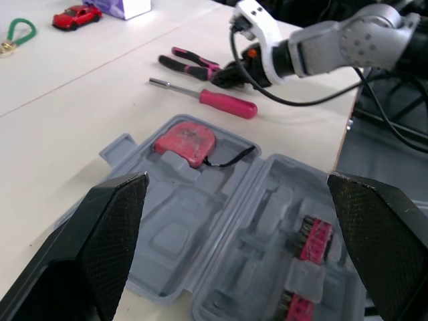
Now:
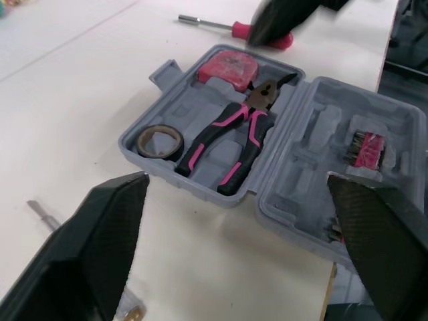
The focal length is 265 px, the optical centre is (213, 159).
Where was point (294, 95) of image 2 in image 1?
[247, 175]
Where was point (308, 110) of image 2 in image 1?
[259, 192]
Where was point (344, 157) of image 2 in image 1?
[292, 244]
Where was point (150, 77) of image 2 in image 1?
[100, 153]
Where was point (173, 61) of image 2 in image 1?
[128, 135]
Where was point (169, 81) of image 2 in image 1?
[121, 157]
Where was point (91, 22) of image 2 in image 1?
[60, 81]
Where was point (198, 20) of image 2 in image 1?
[168, 84]
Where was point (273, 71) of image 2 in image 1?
[231, 144]
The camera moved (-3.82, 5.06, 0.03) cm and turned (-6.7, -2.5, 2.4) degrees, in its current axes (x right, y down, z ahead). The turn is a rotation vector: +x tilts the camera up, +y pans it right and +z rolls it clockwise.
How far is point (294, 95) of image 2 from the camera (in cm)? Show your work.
In image 1: (247, 175)
Lens distortion: small
With the camera's turn undone = (247, 175) rotated by (6.7, 2.5, -2.4) degrees = (259, 142)
Parallax in y = 142 - 95 = 47 px
Pixels from centre = 142 - 159 = -17 px
Depth = (focal length * move down - pixels from centre * move ahead) / parallax = (265 * 5.06 - (-17) * 0.03) / 47 = (1340.9 - (-0.51)) / 47 = 1341.41 / 47 = 28.5 cm
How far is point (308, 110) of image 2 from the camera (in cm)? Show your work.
In image 1: (259, 192)
Lens distortion: small
With the camera's turn undone = (259, 192) rotated by (6.7, 2.5, -2.4) degrees = (271, 159)
Parallax in y = 159 - 110 = 49 px
Pixels from centre = 159 - 159 = 0 px
Depth = (focal length * move down - pixels from centre * move ahead) / parallax = (265 * 5.06 - 0 * 0.03) / 49 = (1340.9 - 0) / 49 = 1340.9 / 49 = 27.4 cm
